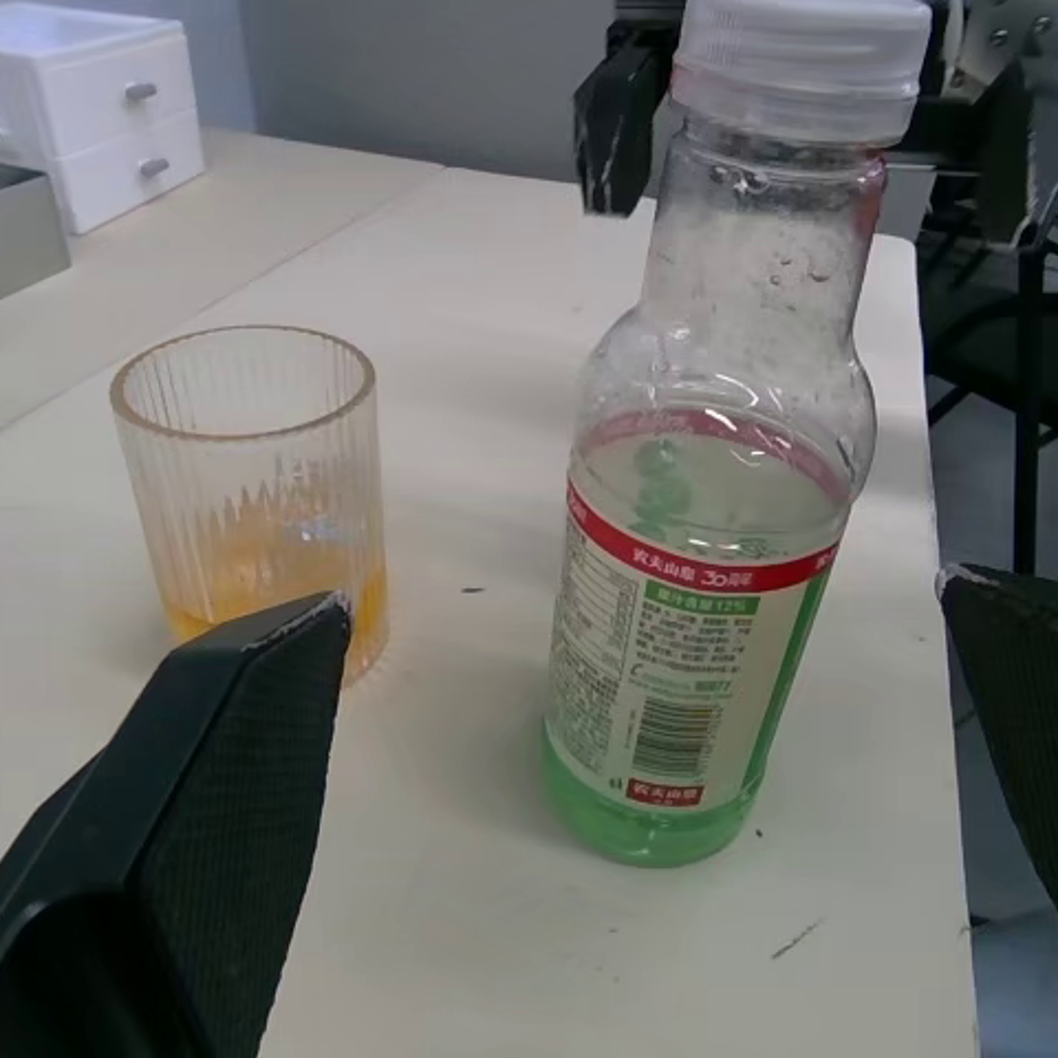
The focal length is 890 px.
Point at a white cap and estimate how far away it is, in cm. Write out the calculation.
Position in the image: (818, 71)
Edges: (675, 72), (920, 72)
Size in pixels = 920 - 675 = 245 px
Real size: about 4.0 cm
Depth = focal length * real size / size in pixels = 890 * 4.0 / 245 = 14.5 cm
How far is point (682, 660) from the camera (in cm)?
19.4
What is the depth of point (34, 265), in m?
0.486
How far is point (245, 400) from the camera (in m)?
0.268
